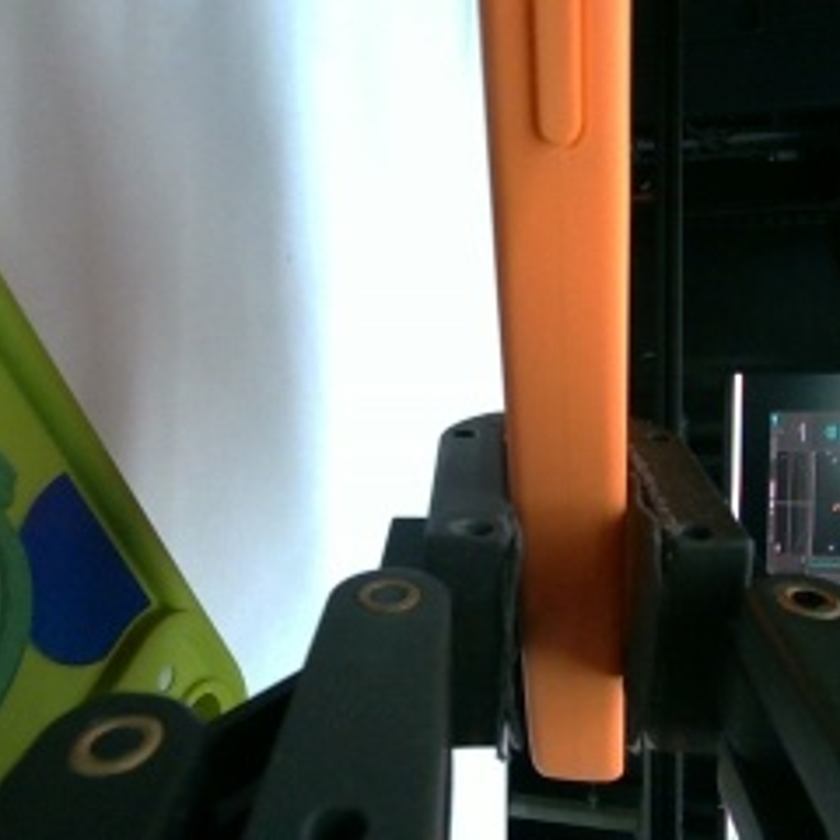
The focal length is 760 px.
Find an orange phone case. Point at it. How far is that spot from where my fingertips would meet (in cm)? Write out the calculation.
Where the fingertips would meet: at (538, 464), depth ≈ 11.2 cm
Orange phone case: at (554, 40), depth ≈ 6.6 cm
Forward = object depth − fingertip depth = 6.6 − 11.2 = -4.6 cm
Right of the fingertips ≈ -0.2 cm
Down from the fingertips ≈ -3.9 cm
Straight-line distance = √(forward² + right² + down²) = √((-4.6)² + (-0.2)² + (-3.9)²) = 6.0 cm
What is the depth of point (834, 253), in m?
1.389
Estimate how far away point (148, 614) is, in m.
0.127
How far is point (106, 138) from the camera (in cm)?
13.2
